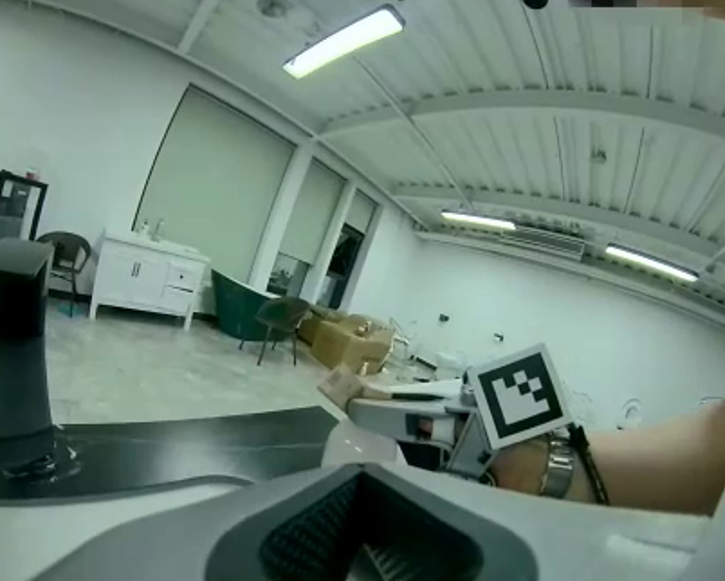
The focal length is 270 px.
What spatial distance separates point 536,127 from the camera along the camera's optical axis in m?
2.04

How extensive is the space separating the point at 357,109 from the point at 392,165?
114.6 centimetres

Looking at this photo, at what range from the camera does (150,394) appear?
126.1cm

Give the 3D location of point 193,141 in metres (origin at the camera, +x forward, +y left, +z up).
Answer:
(2.560, 1.801, 1.678)

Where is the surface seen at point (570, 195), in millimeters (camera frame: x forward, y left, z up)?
(2711, -2391, 1163)

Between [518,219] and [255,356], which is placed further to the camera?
[518,219]

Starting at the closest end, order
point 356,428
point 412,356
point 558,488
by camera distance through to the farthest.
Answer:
point 558,488 → point 356,428 → point 412,356

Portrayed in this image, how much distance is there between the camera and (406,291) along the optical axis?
5.14 metres

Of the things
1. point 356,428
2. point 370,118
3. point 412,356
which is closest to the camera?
point 356,428

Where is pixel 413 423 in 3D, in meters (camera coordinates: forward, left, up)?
(0.214, -0.045, -0.113)

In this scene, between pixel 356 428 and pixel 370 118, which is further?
pixel 370 118

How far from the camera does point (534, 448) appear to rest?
176 millimetres

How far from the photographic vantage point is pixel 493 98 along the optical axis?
1.88 meters

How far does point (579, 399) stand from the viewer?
317.8cm

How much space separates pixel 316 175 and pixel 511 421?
4.15 m

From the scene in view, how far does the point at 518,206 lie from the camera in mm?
3165

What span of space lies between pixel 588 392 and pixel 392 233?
425.7 cm

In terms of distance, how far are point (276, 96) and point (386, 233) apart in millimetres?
2957

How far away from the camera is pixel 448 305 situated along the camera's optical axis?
15.221ft

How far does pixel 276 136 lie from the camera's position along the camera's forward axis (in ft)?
10.70

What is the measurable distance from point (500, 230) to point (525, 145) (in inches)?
74.66

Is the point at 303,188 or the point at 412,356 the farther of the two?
the point at 412,356

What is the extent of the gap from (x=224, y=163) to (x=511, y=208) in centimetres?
350.6
